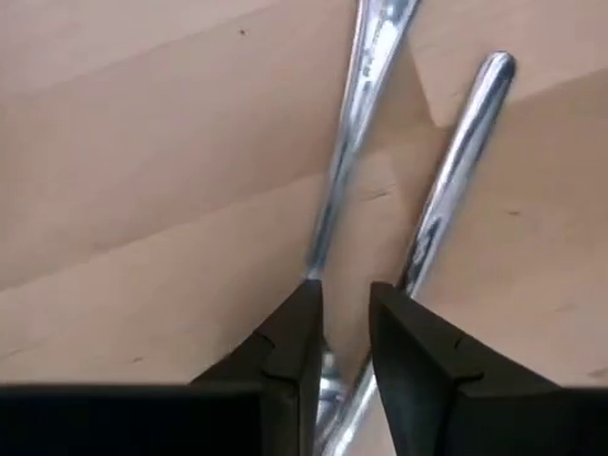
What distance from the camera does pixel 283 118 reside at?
124 millimetres

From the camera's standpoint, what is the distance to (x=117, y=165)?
0.406 feet

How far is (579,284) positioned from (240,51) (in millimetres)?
134

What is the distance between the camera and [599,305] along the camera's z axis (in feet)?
0.457

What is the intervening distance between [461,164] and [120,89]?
0.339 ft

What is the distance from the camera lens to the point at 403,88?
0.124 meters

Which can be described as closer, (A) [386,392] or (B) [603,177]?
(A) [386,392]

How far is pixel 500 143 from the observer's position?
128 millimetres

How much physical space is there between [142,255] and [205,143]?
4.0 centimetres

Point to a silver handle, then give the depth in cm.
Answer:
(342, 139), 12.5 cm

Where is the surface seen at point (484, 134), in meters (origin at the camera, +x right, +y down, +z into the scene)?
(0.055, -0.029, 0.124)

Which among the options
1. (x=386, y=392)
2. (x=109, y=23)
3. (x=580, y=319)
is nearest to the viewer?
(x=386, y=392)

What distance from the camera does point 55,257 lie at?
0.128 metres

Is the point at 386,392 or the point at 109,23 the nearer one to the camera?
the point at 386,392

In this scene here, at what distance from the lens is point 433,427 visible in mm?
63

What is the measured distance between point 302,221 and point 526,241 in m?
0.075

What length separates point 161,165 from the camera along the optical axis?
12.4 cm

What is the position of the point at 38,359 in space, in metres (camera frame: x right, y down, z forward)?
(-0.085, 0.042, 0.133)
